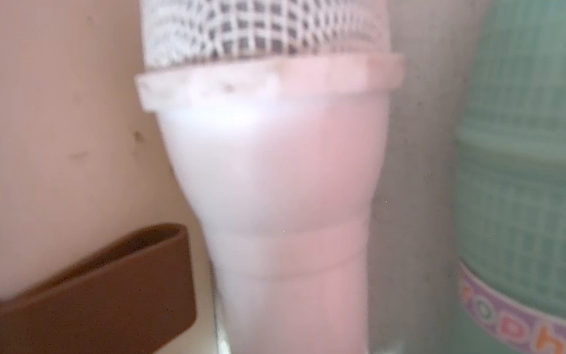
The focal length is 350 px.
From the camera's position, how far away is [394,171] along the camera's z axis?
0.298 feet

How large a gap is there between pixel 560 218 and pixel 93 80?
0.263 ft

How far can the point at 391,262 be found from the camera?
95 millimetres

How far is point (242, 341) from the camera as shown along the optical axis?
0.071 metres

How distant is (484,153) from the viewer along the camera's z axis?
58mm

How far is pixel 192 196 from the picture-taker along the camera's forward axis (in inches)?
2.49

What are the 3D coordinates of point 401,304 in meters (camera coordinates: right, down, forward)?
(0.035, 0.035, 0.097)

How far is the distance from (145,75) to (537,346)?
0.258 feet

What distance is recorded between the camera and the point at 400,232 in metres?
0.093

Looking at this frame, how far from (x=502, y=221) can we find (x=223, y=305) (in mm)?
57

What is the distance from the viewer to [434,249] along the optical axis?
0.091 meters

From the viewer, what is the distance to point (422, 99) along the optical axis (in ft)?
0.281

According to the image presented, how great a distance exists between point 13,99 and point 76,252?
24 mm

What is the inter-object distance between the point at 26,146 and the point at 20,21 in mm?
17

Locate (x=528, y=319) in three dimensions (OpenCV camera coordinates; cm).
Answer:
(4.3, 2.3, 5.5)

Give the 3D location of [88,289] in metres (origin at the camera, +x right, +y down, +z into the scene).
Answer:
(-0.031, 0.017, 0.057)

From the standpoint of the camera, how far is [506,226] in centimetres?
5.5
